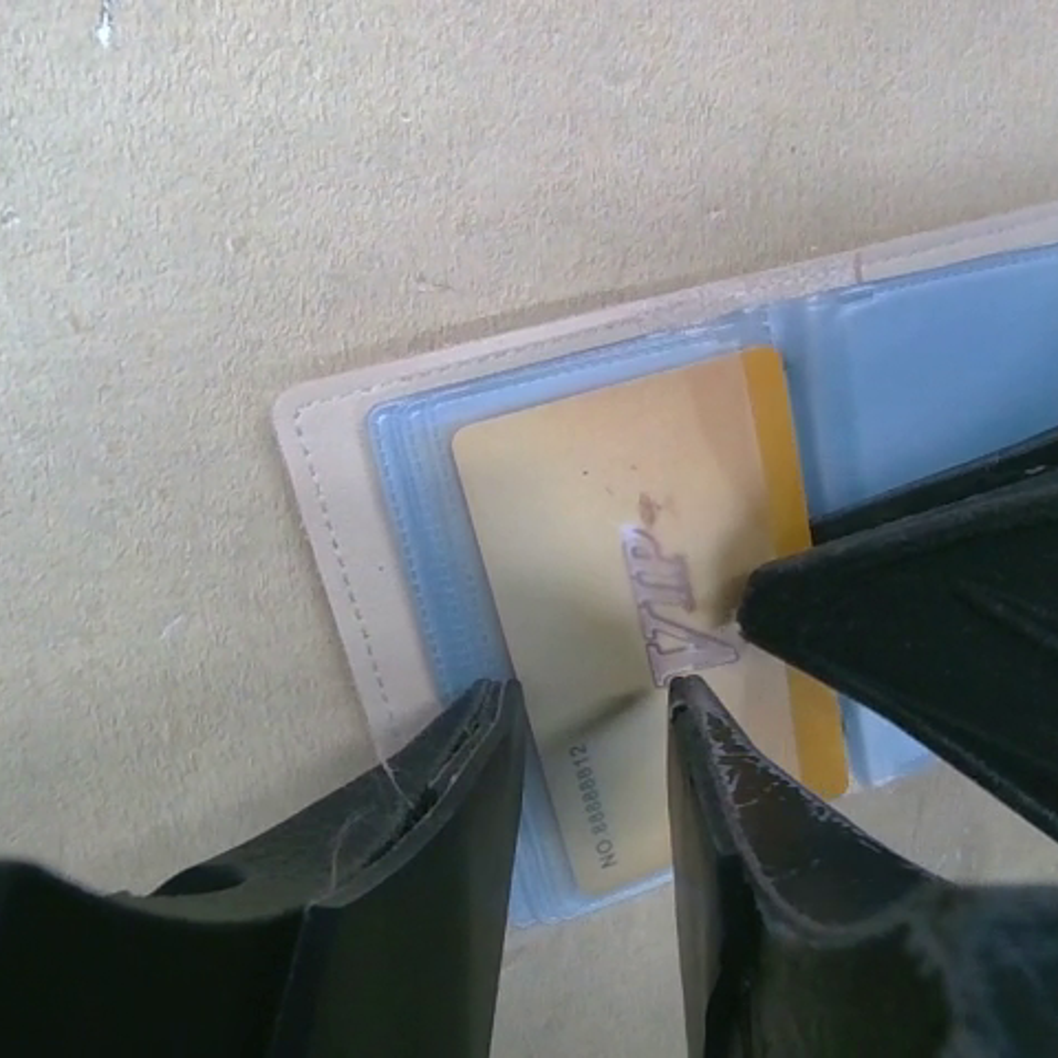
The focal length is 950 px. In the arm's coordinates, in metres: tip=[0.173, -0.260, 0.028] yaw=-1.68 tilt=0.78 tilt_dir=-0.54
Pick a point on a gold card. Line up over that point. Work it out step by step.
Gold card: pixel (631, 483)
Where the gripper would land: (572, 681)
Offset right in the image ≈ 0.010 m
Offset up in the image ≈ 0.032 m
Image right, in the arm's axes = (cos(yaw), sin(yaw)) = (cos(-1.68), sin(-1.68)) = (-0.109, -0.994)
Image up, in the arm's axes = (-sin(yaw), cos(yaw)) = (0.994, -0.109)
Move = offset right × image right + offset up × image up = 0.010 × (-0.109, -0.994) + 0.032 × (0.994, -0.109) = (0.031, -0.013) m
New position = tip + move = (0.173, -0.260) + (0.031, -0.013) = (0.204, -0.273) m
Length of the move = √(0.031² + (-0.013)²) = 0.034 m
Lined up to begin with (within 0.02 m)? 0.034 ≥ 0.02, so no
